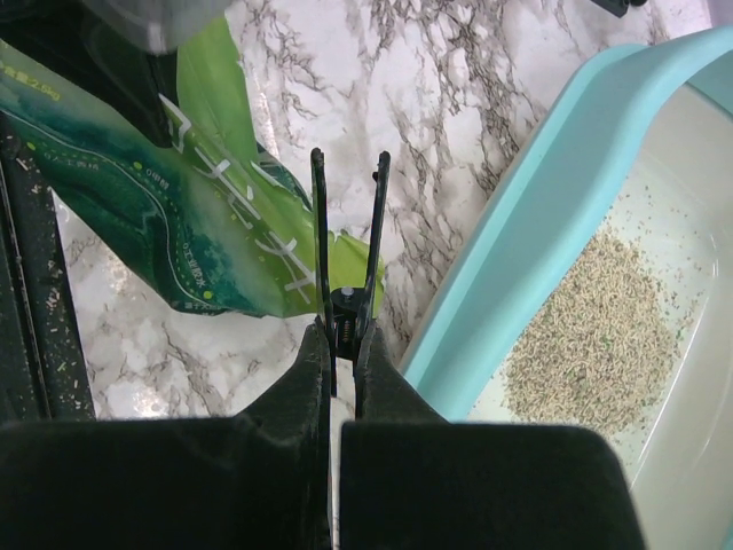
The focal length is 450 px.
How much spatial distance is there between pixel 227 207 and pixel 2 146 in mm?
241

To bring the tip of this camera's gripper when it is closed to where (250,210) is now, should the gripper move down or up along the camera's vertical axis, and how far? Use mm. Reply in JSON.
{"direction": "up", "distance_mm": 53}

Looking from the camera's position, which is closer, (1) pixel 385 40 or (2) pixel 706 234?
(1) pixel 385 40

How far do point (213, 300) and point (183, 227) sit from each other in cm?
4.5

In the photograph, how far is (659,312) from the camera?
1.562 ft

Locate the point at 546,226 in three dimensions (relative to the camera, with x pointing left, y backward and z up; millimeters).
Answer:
(-116, -294, 33)

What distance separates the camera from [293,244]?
0.220 metres

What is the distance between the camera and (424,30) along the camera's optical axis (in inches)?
16.92

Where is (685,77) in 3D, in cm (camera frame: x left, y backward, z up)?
(-20.7, -29.1, 13.1)

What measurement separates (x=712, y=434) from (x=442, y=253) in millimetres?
308

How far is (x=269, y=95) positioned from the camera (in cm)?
39.0

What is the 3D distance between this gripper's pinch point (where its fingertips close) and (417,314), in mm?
269

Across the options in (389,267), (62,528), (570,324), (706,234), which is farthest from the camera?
(706,234)

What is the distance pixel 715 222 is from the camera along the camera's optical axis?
477mm

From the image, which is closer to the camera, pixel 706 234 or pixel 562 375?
pixel 562 375

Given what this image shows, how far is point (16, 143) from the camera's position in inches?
13.56

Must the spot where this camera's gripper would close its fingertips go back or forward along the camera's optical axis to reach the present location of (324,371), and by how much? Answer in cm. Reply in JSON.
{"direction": "back", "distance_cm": 4.6}

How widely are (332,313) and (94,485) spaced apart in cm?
10.7

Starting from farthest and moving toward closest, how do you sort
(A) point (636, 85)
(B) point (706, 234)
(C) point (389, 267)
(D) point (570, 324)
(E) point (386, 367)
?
(B) point (706, 234) > (D) point (570, 324) > (C) point (389, 267) > (A) point (636, 85) > (E) point (386, 367)

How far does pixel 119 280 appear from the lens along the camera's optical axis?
1.156 ft

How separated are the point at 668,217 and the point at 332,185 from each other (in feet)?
1.212

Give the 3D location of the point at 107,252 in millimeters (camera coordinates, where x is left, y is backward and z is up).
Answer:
(206, -350, 19)

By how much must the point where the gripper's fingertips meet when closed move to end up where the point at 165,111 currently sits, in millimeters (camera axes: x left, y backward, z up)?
(86, -52, 94)

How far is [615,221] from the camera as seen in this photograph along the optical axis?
0.469 metres

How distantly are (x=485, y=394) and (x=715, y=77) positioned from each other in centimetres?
32.3

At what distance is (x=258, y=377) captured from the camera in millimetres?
375
